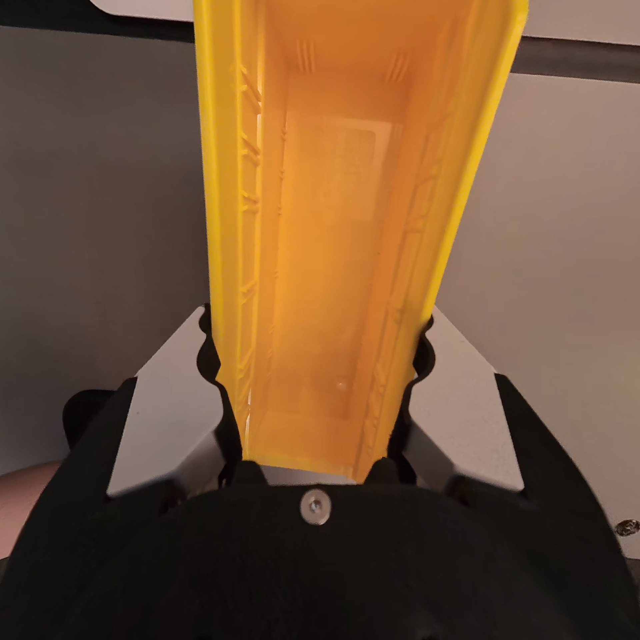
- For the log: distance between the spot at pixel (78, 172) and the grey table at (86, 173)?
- 0.008 m
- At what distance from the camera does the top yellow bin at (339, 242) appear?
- 0.205 m
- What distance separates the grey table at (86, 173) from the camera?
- 0.266 m
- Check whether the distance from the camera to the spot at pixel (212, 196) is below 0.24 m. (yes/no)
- Yes
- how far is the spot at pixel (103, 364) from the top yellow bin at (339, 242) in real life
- 0.338 m
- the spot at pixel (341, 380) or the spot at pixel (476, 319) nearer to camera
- The spot at pixel (341, 380)
